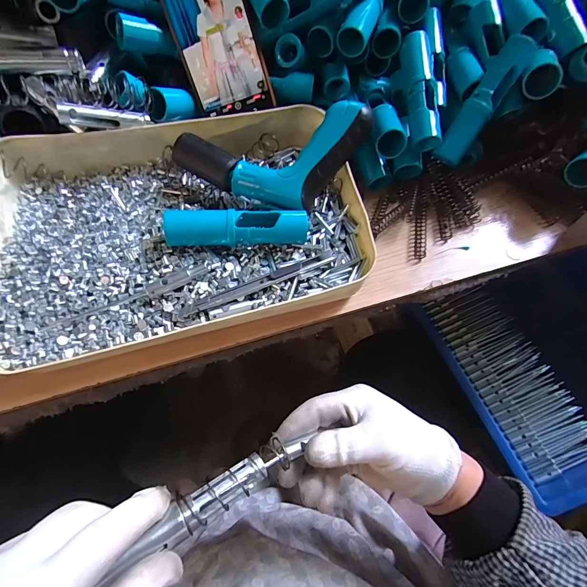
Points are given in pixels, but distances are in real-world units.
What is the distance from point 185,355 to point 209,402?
59.8 cm

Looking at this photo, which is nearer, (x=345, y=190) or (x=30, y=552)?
(x=30, y=552)

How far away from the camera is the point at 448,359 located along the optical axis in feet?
1.619

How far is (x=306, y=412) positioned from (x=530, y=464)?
15.80 inches

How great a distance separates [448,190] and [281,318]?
223 millimetres

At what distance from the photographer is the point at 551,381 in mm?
529

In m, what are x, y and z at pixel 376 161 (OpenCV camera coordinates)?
(0.091, -0.144, 0.372)

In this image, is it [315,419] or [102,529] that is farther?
[315,419]

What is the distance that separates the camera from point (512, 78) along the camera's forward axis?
333mm

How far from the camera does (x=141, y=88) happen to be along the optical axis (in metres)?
0.321

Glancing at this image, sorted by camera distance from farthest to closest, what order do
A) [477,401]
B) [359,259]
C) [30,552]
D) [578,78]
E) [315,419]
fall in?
[477,401], [578,78], [359,259], [315,419], [30,552]

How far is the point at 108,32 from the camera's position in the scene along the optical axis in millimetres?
336

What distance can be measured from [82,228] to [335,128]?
0.818ft

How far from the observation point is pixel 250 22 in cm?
33.0

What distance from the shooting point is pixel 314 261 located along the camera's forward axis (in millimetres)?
301

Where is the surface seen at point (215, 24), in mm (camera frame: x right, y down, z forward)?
(-75, -260, 329)

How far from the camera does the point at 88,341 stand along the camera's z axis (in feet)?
0.861

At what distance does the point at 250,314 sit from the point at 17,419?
8.65 inches

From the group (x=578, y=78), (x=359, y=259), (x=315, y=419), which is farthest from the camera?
(x=578, y=78)

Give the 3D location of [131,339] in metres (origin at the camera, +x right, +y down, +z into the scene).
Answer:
(-0.129, 0.037, 0.269)

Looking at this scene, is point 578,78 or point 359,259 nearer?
point 359,259

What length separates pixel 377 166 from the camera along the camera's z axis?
0.373 metres

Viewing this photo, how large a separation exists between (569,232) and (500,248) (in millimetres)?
76
